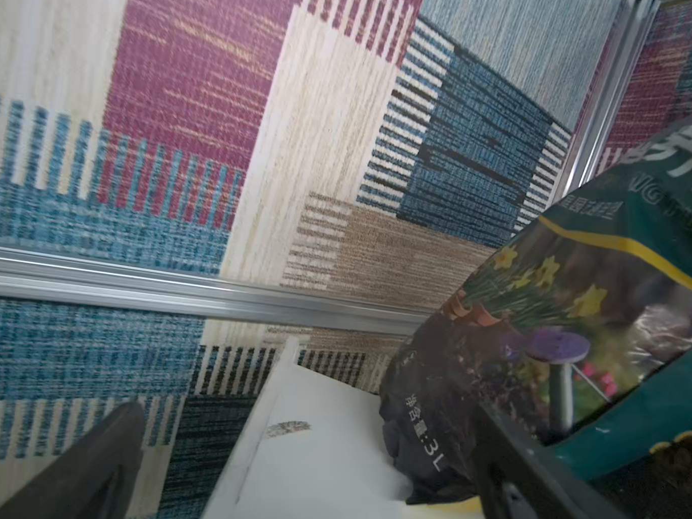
* **TCP advance needed to reach the bag located at (617, 329):** 73 millimeters
